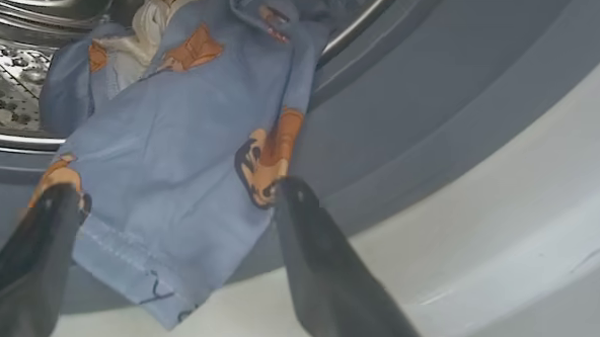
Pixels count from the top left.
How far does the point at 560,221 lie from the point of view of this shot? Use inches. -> 7.8in
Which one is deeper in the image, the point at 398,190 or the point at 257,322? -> the point at 257,322
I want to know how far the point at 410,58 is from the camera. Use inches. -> 6.7in
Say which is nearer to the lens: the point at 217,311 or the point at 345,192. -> the point at 345,192
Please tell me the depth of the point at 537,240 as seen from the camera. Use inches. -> 8.0in
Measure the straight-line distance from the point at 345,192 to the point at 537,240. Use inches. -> 3.3in
